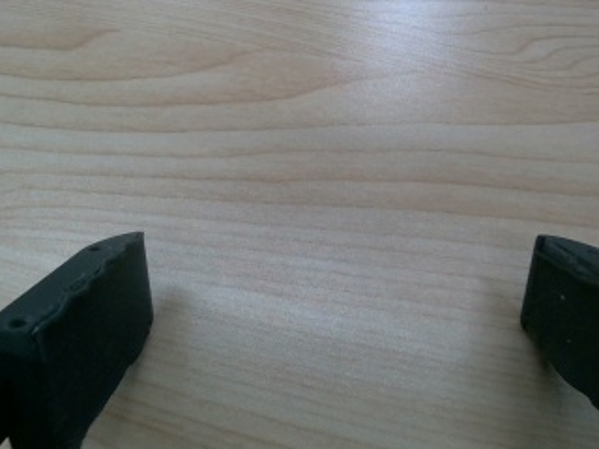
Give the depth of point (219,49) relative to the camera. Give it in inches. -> 5.6 in
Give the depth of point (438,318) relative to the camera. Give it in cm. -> 9.9 cm
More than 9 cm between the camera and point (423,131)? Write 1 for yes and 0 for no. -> 1
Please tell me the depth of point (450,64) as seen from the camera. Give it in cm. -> 13.9 cm
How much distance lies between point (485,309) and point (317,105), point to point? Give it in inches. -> 3.1 in
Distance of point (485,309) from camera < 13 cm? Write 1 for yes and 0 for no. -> 1
